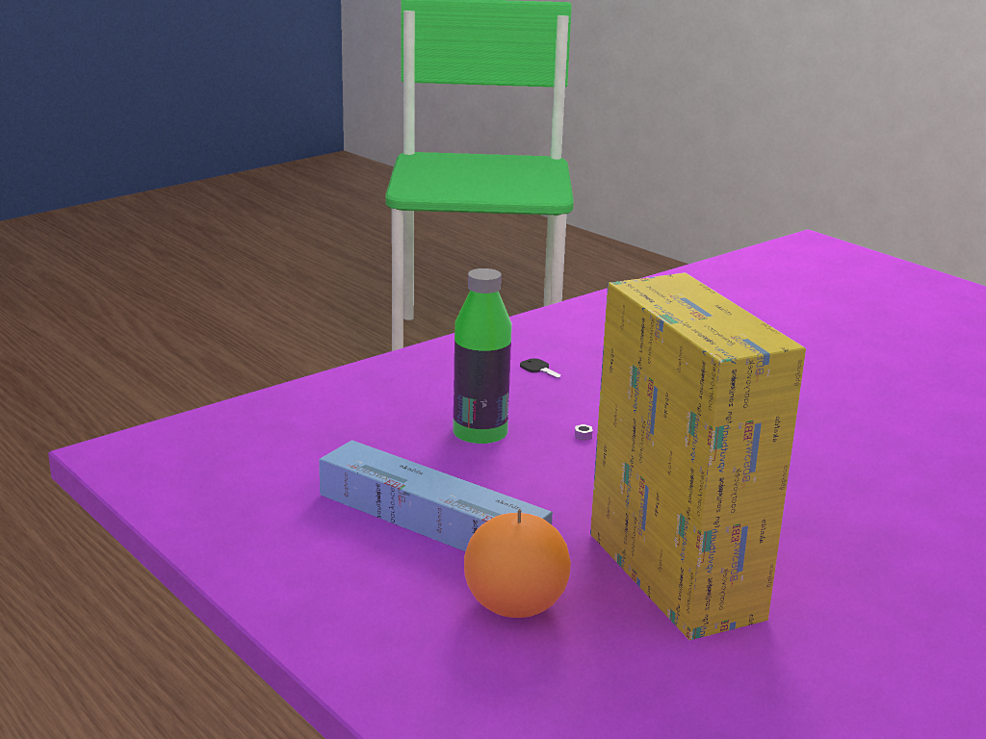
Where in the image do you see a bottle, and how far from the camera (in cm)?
(481, 362), 119.0 cm

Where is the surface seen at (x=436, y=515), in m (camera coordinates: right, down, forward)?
(-0.046, 0.118, 1.056)

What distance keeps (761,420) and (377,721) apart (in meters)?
0.33

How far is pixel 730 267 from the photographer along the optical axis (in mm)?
1693

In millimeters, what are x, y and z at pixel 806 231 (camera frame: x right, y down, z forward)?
(442, -195, 1838)

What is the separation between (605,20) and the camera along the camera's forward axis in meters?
4.00

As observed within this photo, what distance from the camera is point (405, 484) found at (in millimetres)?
1076

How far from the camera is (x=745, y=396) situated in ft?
2.89

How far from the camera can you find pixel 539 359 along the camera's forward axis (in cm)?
139.8

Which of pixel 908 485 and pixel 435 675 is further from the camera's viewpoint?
pixel 908 485

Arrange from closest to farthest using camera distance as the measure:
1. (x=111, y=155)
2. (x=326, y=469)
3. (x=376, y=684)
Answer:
(x=376, y=684)
(x=326, y=469)
(x=111, y=155)

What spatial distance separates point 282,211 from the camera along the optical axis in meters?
4.39

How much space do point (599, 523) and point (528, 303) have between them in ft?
8.66

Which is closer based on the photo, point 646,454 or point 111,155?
point 646,454

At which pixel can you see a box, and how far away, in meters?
(413, 494), 1.063 meters

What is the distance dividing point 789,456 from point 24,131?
376.8 cm

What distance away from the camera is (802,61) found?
3547mm

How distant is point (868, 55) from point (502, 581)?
2.83 metres

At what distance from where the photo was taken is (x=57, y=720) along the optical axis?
6.633 feet
